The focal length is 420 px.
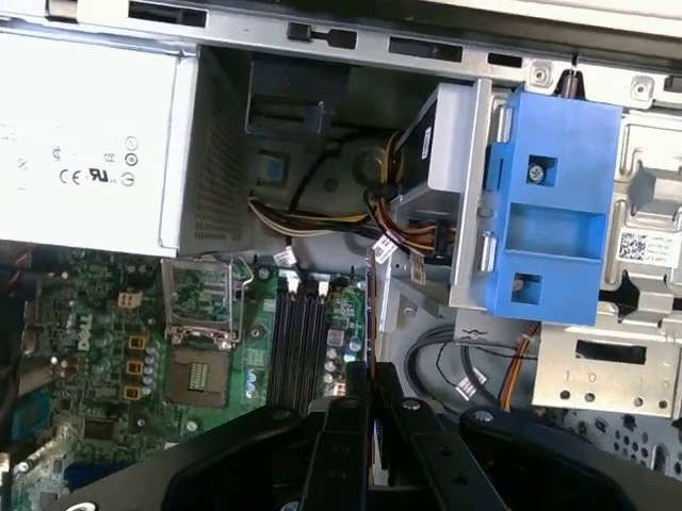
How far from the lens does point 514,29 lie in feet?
0.487

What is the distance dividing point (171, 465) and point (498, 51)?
0.165 metres

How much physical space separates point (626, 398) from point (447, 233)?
0.145 m

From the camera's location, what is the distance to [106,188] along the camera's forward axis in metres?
0.158

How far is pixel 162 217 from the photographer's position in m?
0.159

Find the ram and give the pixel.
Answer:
[368, 320]

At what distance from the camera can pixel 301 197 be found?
311mm

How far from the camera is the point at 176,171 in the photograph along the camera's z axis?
0.521 feet

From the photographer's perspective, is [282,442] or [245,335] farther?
[245,335]

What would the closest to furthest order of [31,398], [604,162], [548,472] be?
[548,472] < [604,162] < [31,398]

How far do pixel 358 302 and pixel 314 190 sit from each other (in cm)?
8.9

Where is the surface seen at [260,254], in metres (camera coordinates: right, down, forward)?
(-0.060, -0.004, 0.313)

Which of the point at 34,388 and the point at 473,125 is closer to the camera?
the point at 473,125

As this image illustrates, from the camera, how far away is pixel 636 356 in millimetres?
166

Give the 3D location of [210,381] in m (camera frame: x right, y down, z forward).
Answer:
(-0.095, 0.088, 0.303)

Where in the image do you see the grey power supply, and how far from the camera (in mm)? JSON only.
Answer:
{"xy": [86, 149], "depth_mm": 157}

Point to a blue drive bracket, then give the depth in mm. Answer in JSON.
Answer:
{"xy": [554, 213], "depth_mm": 160}

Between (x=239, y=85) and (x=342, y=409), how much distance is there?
0.178m

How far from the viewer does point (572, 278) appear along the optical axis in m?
0.154

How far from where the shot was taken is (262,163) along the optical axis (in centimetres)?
30.9
